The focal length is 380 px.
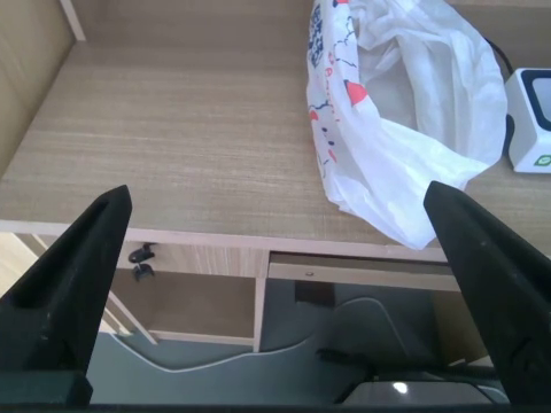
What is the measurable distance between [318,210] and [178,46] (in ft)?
1.130

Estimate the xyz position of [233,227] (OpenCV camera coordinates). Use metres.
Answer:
(-0.045, 0.023, 0.393)

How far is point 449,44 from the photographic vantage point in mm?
474

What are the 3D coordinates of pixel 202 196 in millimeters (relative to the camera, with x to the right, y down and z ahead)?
(-82, -10, 412)

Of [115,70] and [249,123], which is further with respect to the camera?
[115,70]

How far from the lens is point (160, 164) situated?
43.2 cm

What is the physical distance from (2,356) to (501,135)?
0.394 meters

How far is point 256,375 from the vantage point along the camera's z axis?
95.7 centimetres

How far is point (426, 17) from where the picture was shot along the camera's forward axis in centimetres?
50.1

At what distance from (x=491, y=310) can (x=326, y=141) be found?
1.133 feet

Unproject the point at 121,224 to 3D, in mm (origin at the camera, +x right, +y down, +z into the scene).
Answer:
(-50, 6, 118)

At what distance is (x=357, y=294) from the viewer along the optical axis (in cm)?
111.2

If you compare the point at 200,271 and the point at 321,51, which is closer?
the point at 321,51

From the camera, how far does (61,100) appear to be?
48.1 centimetres

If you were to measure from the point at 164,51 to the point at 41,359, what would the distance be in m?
0.563

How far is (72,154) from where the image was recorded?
431 mm

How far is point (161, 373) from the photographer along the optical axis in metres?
0.939

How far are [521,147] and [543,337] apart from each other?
43.5cm

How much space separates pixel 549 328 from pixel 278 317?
39.63 inches

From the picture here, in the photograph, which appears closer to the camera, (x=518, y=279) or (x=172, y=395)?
(x=518, y=279)

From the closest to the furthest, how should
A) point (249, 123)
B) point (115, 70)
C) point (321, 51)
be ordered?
point (321, 51) < point (249, 123) < point (115, 70)

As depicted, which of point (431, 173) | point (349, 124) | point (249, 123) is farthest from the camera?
point (249, 123)

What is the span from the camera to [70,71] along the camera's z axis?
0.513 meters
